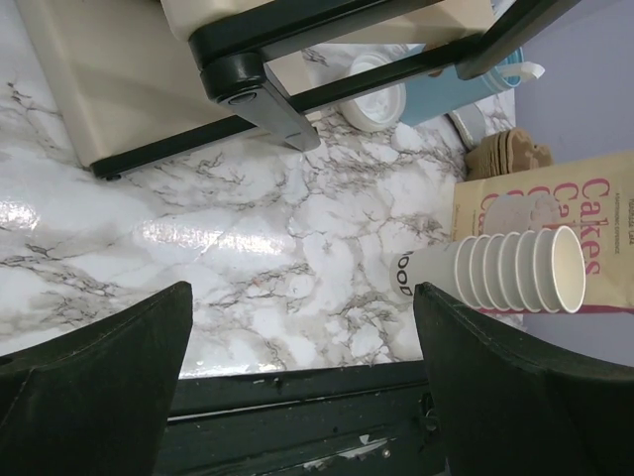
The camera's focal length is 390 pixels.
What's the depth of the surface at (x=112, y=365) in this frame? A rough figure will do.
Its depth is about 9 cm.
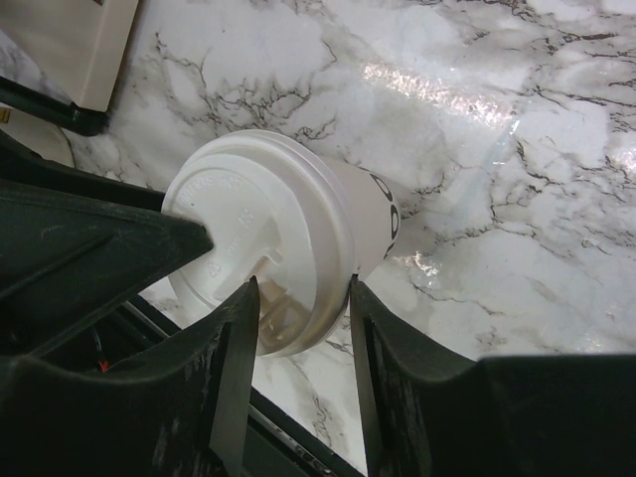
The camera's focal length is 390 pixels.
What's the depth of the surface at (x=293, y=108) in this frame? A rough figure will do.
Its depth is about 26 cm.
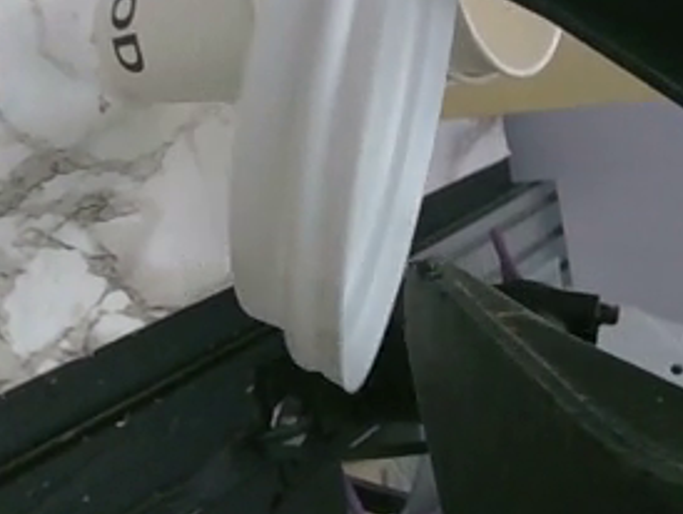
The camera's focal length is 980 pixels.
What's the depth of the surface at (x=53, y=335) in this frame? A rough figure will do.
Its depth is about 42 cm.
